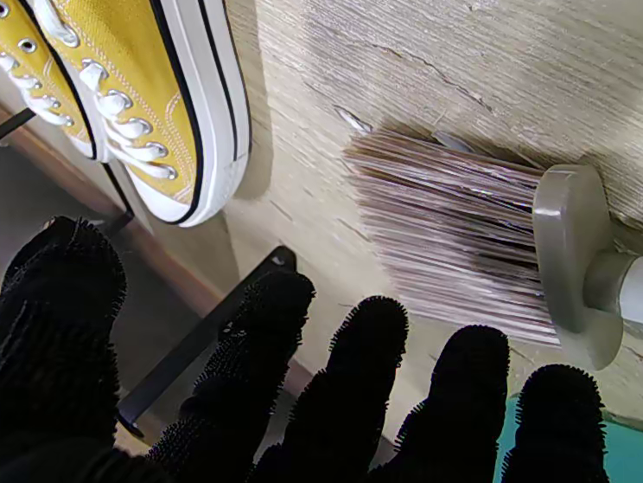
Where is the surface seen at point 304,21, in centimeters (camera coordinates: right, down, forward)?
(-0.6, -8.0, 17.0)

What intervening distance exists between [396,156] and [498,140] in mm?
32

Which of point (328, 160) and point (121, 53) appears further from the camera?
point (328, 160)

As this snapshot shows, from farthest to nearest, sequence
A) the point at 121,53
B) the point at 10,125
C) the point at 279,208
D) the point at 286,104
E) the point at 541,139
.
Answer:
the point at 10,125
the point at 279,208
the point at 286,104
the point at 121,53
the point at 541,139

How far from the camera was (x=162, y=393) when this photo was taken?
27.2 centimetres

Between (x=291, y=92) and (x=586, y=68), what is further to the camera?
(x=291, y=92)

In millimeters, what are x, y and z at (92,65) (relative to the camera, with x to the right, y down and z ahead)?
(-92, -70, 179)

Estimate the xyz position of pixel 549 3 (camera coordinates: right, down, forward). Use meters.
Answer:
(0.053, -0.056, 0.117)

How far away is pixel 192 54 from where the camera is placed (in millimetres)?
186

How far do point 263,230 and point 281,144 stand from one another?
4.20 inches

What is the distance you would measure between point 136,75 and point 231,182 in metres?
0.081

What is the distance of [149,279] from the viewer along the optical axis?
555 mm

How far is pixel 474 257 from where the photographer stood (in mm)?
175

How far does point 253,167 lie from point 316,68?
0.339 ft

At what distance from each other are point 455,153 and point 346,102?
0.050 m

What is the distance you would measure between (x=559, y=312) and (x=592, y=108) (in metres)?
0.057

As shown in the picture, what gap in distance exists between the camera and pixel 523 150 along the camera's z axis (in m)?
0.151

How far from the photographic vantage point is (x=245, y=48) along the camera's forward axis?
20.2cm

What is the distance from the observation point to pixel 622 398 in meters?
0.201

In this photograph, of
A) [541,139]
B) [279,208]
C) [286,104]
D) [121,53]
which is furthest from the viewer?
[279,208]

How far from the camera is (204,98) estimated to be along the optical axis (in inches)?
7.93

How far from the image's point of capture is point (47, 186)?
0.586m

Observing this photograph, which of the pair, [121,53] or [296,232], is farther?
[296,232]
